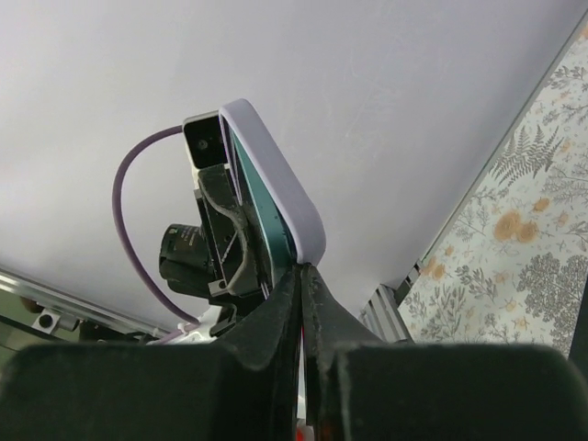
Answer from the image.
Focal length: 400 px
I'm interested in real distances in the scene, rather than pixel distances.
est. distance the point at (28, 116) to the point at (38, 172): 9.8 centimeters
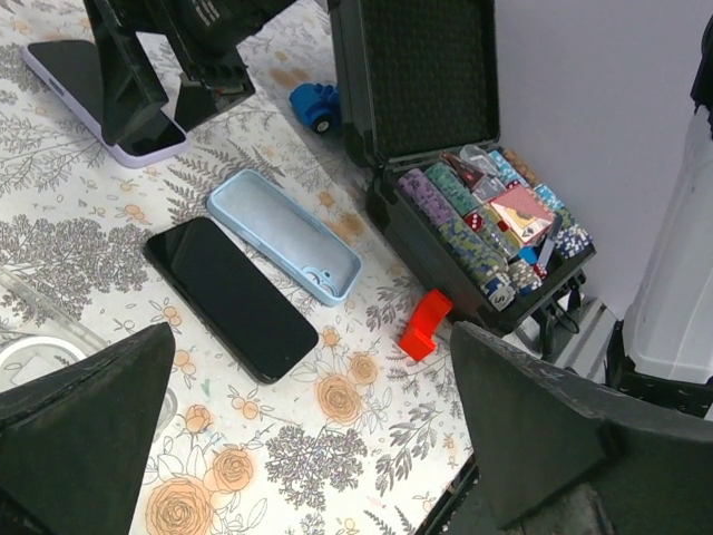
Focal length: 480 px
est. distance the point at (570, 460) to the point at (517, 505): 2.8 centimeters
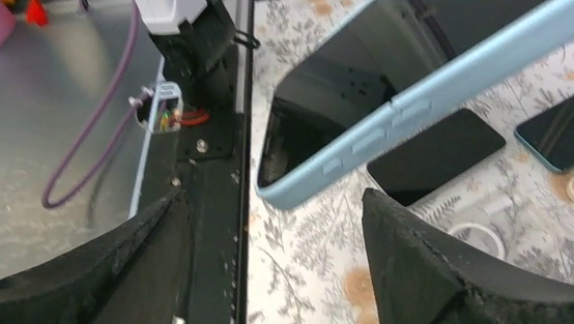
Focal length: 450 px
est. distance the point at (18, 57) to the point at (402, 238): 79.5 centimeters
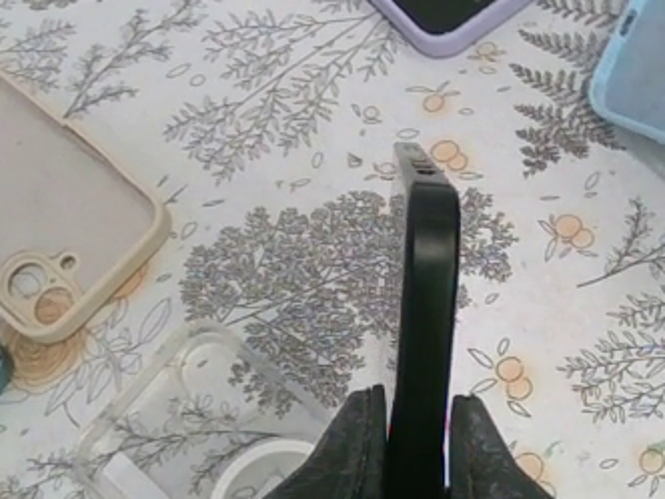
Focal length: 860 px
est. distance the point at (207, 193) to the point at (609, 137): 16.5 centimeters
